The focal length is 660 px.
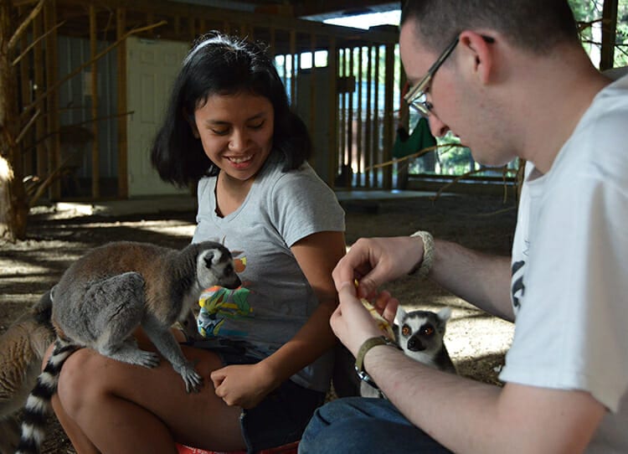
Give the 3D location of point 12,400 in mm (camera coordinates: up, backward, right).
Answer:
(-561, -2117, -972)

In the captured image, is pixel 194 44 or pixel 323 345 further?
pixel 194 44

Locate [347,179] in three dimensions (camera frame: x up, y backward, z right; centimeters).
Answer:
(83, -1157, 58)

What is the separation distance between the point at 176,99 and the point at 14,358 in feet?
3.30

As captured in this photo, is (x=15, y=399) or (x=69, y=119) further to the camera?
(x=69, y=119)

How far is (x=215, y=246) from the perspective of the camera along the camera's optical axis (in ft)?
5.85

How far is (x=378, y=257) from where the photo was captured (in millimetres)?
1360

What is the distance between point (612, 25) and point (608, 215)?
3488 mm

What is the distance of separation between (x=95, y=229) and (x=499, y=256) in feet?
18.6

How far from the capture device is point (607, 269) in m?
0.75

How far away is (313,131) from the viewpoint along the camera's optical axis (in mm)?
10859

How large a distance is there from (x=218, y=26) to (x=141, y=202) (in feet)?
10.6

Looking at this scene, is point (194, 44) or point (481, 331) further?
point (481, 331)

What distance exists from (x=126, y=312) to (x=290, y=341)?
455 mm

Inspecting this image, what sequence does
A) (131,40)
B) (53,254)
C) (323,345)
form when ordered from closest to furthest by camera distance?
(323,345), (53,254), (131,40)

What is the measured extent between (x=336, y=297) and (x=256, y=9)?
9983 millimetres

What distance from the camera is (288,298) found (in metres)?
1.77

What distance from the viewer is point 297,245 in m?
1.66

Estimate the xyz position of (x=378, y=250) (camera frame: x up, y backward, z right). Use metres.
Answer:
(-0.05, -1.36, 0.13)

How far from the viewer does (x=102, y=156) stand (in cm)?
1208

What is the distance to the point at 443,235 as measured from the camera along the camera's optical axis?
20.8 ft

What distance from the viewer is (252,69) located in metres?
1.78

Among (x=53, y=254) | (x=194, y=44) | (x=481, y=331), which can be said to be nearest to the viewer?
(x=194, y=44)
